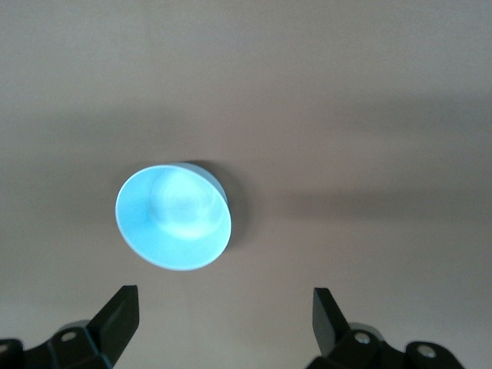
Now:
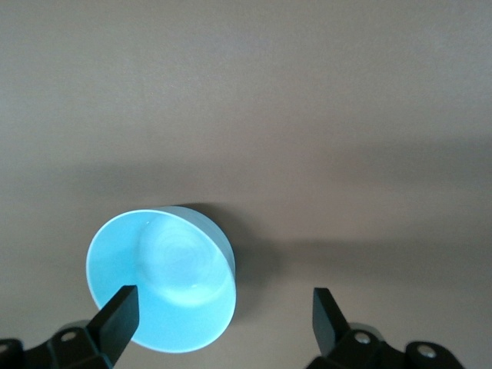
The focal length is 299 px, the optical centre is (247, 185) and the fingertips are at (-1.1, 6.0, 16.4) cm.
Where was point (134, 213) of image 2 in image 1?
[150, 169]
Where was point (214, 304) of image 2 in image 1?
[212, 237]
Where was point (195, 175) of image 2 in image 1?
[197, 138]
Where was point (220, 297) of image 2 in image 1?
[216, 232]
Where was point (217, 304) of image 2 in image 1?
[214, 236]
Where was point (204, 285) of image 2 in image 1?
[203, 222]
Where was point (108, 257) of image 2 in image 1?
[129, 202]
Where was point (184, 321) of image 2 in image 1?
[186, 249]
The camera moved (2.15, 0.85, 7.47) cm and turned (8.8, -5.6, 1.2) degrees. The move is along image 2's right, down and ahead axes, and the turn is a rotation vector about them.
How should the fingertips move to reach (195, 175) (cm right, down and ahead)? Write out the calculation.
In image 1: (197, 138)
Lens distortion: small
Without the rotation = (197, 138) rotated by (-8.8, 5.6, -1.2) degrees = (227, 185)
Disparity in x = 227 - 195 = 32 px
Pixels from centre = 227 - 247 = -20 px
Depth = (focal length * move right - pixels from centre * move ahead) / disparity = (299 * 2.15 - (-20) * 7.47) / 32 = (642.85 - (-149.4)) / 32 = 792.25 / 32 = 24.8 cm
Right of the camera = (x - centre x) * depth / focal length = (195 - 247) * 24.8 / 299 = -4.3 cm
Down from the camera = (y - centre y) * depth / focal length = (175 - 185) * 24.8 / 299 = -0.8 cm
Offset = (right, down, depth) - fingertips = (-4.3, -0.8, 24.8) - (-1.1, 6.0, 16.4) = (-3.2, -6.8, 8.4) cm
Between the fingers? no
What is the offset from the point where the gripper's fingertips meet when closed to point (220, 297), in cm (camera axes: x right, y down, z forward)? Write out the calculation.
In image 1: (216, 232)
Lens distortion: small
Without the rotation = (216, 232) rotated by (-8.8, 5.6, -1.2) degrees = (246, 281)
Disparity in x = 246 - 220 = 26 px
Pixels from centre = 246 - 247 = -1 px
Depth = (focal length * move right - pixels from centre * move ahead) / disparity = (299 * 2.15 - (-1) * 7.47) / 26 = (642.85 - (-7.47)) / 26 = 650.32 / 26 = 25.0 cm
Right of the camera = (x - centre x) * depth / focal length = (220 - 247) * 25.0 / 299 = -2.3 cm
Down from the camera = (y - centre y) * depth / focal length = (297 - 185) * 25.0 / 299 = 9.4 cm
Offset = (right, down, depth) - fingertips = (-2.3, 9.4, 25.0) - (-1.1, 6.0, 16.4) = (-1.2, 3.4, 8.6) cm
Between the fingers? no
